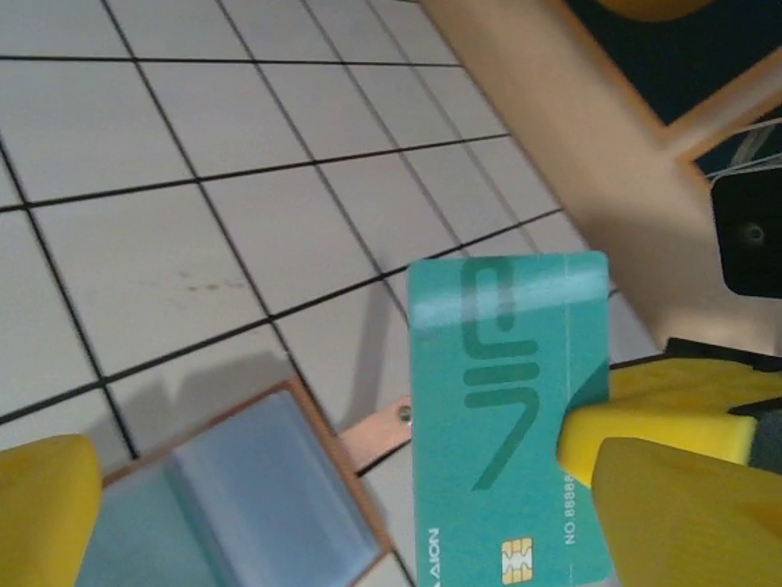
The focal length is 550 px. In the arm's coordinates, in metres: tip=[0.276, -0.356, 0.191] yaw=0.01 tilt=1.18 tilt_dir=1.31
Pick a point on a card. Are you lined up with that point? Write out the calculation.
Card: pixel (510, 348)
Spot straight below the gripper: (105, 576)
Gap right in the picture ≈ 0.044 m
Gap up in the picture ≈ 0.034 m
Picture right, in the arm's axes = (cos(yaw), sin(yaw)) = (cos(0.01), sin(0.01)) = (1.000, 0.010)
Picture up, in the arm's axes = (-sin(yaw), cos(yaw)) = (-0.010, 1.000)
Move = gap right × picture right + gap up × picture up = 0.044 × (1.000, 0.010) + 0.034 × (-0.010, 1.000) = (0.044, 0.034) m
Goal = tip + move = (0.276, -0.356) + (0.044, 0.034) = (0.320, -0.322) m
Length of the move = √(0.044² + 0.034²) = 0.056 m
Lined up (within 0.02 m)? 0.056 ≥ 0.02, so no
